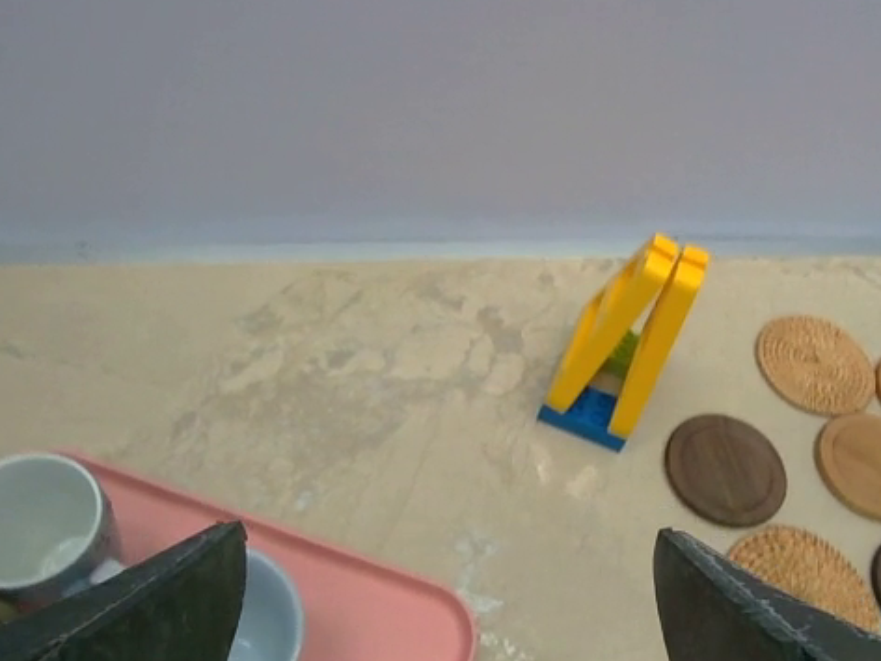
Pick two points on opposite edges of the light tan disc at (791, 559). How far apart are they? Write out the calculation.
Physical size ≈ 9.6 cm
Opposite edges: (745, 536), (875, 601)
Apparent size = √((875 - 745)² + (601 - 536)²) = 145 px
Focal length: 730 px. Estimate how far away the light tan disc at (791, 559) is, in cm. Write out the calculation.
Depth = focal length · physical size / apparent size = 730 · 9.6 / 145 = 48.3 cm
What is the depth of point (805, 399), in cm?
56.5
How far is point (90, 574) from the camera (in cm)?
34.8
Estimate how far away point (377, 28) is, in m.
0.461
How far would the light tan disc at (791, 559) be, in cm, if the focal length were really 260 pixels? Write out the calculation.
Depth = focal length · physical size / apparent size = 260 · 9.6 / 145 = 17.2 cm
